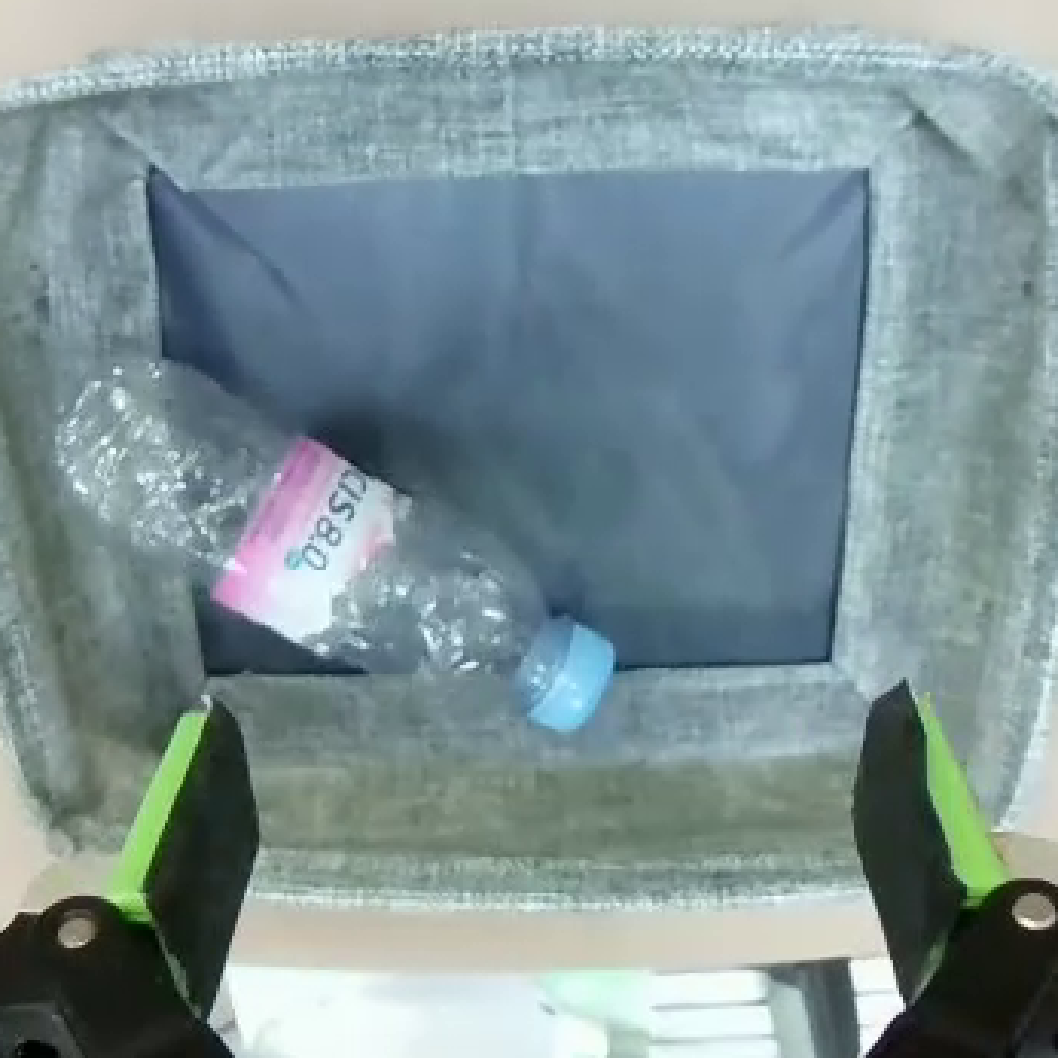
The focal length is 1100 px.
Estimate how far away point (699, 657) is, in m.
0.343
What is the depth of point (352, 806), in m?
0.334
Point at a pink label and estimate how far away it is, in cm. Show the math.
Position in the image: (318, 529)
Endpoints: (266, 623), (355, 470)
Apparent size = √((355 − 266)² + (623 − 470)²) = 177 px
Actual size ≈ 4.9 cm
Distance = focal length × actual size / apparent size = 1100 × 4.9 / 177 = 30.5 cm
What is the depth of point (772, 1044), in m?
0.566
